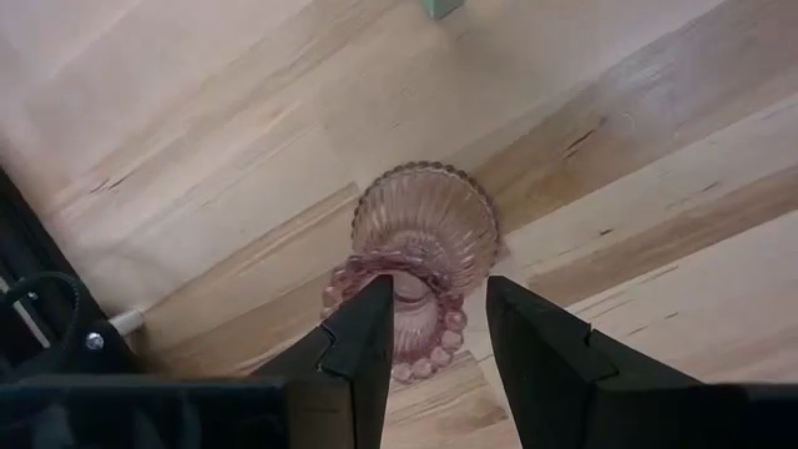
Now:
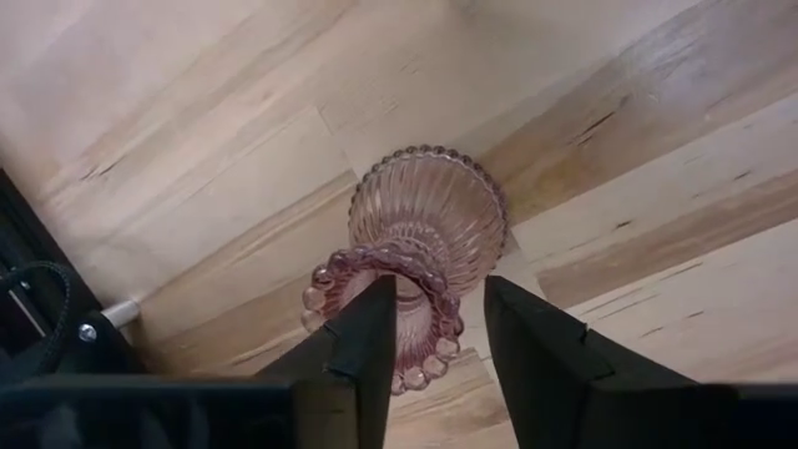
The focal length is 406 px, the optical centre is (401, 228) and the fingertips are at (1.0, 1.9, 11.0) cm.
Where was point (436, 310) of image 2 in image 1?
[442, 306]
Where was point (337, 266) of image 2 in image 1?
[353, 267]
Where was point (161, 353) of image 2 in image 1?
[165, 361]
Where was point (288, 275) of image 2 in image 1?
[292, 283]
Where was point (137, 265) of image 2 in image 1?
[144, 274]
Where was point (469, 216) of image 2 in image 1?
[466, 226]
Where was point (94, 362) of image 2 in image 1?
[97, 368]
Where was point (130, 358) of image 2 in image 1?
[135, 366]
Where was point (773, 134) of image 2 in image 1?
[735, 149]
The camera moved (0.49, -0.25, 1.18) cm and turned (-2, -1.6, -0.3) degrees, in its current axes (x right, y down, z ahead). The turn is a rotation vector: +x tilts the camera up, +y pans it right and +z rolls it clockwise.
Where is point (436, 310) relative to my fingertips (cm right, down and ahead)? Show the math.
In image 1: (442, 306)
Lens distortion: small
With the camera's turn undone = (442, 306) rotated by (2, 1.6, 0.3) degrees = (453, 292)
Disparity in y = 292 - 310 = -18 px
Pixels from centre = 292 - 228 = 64 px
Depth = (focal length * move down - pixels from centre * move ahead) / disparity = (406 * (-0.25) - 64 * 1.18) / (-18) = (-101.5 - 75.52) / (-18) = -177.02 / (-18) = 9.8 cm
Right of the camera = (x - centre x) * depth / focal length = (436 - 401) * 9.8 / 406 = 0.8 cm
Down from the camera = (y - centre y) * depth / focal length = (310 - 228) * 9.8 / 406 = 2.0 cm
Offset = (right, down, depth) - fingertips = (0.8, 2.0, 9.8) - (1.0, 1.9, 11.0) = (-0.2, 0.1, -1.2) cm
Would closing now pinch that exact spot? yes
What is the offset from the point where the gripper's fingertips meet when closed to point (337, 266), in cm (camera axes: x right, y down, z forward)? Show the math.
In image 1: (353, 267)
Lens distortion: small
With the camera's turn undone = (353, 267) rotated by (2, 1.6, 0.3) degrees = (364, 252)
Disparity in x = 364 - 337 = 27 px
Pixels from centre = 364 - 401 = -37 px
Depth = (focal length * move right - pixels from centre * move ahead) / disparity = (406 * 0.49 - (-37) * 1.18) / 27 = (198.94 - (-43.66)) / 27 = 242.6 / 27 = 9.0 cm
Right of the camera = (x - centre x) * depth / focal length = (337 - 401) * 9.0 / 406 = -1.4 cm
Down from the camera = (y - centre y) * depth / focal length = (266 - 228) * 9.0 / 406 = 0.8 cm
Offset = (right, down, depth) - fingertips = (-1.4, 0.8, 9.0) - (1.0, 1.9, 11.0) = (-2.4, -1.1, -2.0) cm
Would closing now pinch that exact spot? maybe
